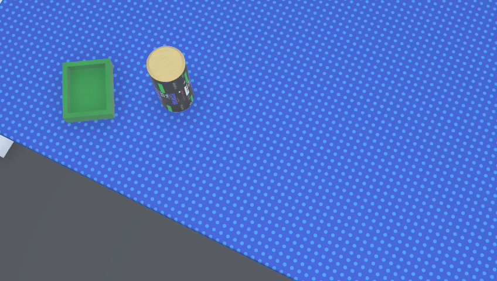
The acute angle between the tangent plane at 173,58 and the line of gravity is 90 degrees.
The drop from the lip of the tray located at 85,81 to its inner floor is 1.4 cm.
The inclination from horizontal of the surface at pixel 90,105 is 0 degrees.
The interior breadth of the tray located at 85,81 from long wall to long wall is 5.9 cm.
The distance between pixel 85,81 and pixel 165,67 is 19.6 cm.
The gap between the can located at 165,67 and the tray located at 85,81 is 7.3 cm.
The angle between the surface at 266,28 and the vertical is 90 degrees.
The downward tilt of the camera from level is 74 degrees.
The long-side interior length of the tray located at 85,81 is 7.8 cm.
